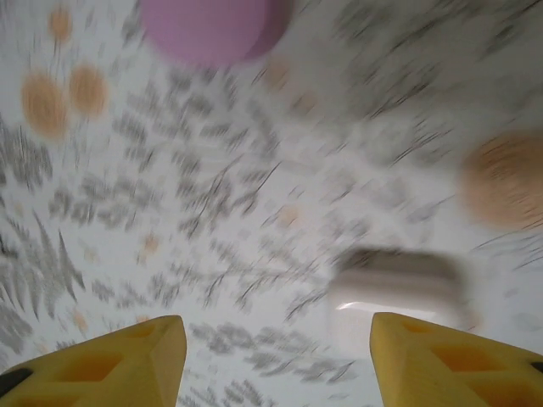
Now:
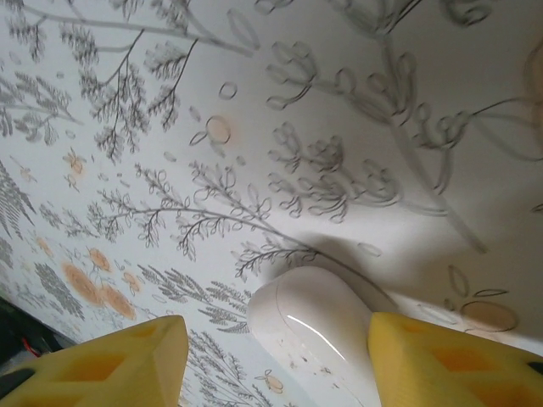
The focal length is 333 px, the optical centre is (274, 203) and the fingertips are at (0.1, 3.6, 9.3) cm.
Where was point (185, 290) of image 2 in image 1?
[234, 341]
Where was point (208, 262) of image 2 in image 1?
[261, 312]
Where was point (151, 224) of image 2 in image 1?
[213, 287]
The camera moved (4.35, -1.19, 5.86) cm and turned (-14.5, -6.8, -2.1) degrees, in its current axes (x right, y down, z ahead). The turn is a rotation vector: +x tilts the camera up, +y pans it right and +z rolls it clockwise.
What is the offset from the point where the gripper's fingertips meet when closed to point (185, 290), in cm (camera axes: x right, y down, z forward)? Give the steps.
In image 1: (234, 341)
Lens distortion: small
Corrected for the turn = (234, 341) rotated by (14.5, 6.8, 2.1) degrees = (272, 248)
Parallax in x = 272 − 185 = 87 px
Pixels from centre = 272 − 274 = -2 px
Depth = (focal length × move right − pixels from centre × move ahead) ÷ parallax = (333 × 4.35 − (-2) × 5.86) ÷ 87 = (1448.55 − (-11.72)) ÷ 87 = 1460.27 ÷ 87 = 16.8 cm
Right of the camera = (x − centre x) × depth ÷ focal length = (185 − 274) × 16.8 ÷ 333 = -4.5 cm
Down from the camera = (y − centre y) × depth ÷ focal length = (290 − 203) × 16.8 ÷ 333 = 4.4 cm
Offset = (right, down, depth) − fingertips = (-4.5, 4.4, 16.8) − (0.1, 3.6, 9.3) = (-4.6, 0.8, 7.5) cm
Between the fingers? no
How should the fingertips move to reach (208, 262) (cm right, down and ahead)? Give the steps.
In image 1: (261, 312)
Lens distortion: small
Corrected for the turn = (261, 312) rotated by (14.5, 6.8, 2.1) degrees = (298, 224)
Parallax in x = 298 − 208 = 90 px
Pixels from centre = 298 − 274 = 24 px
Depth = (focal length × move right − pixels from centre × move ahead) ÷ parallax = (333 × 4.35 − 24 × 5.86) ÷ 90 = (1448.55 − 140.64) ÷ 90 = 1307.91 ÷ 90 = 14.5 cm
Right of the camera = (x − centre x) × depth ÷ focal length = (208 − 274) × 14.5 ÷ 333 = -2.9 cm
Down from the camera = (y − centre y) × depth ÷ focal length = (262 − 203) × 14.5 ÷ 333 = 2.6 cm
Offset = (right, down, depth) − fingertips = (-2.9, 2.6, 14.5) − (0.1, 3.6, 9.3) = (-3.0, -1.0, 5.2) cm
Between the fingers? no
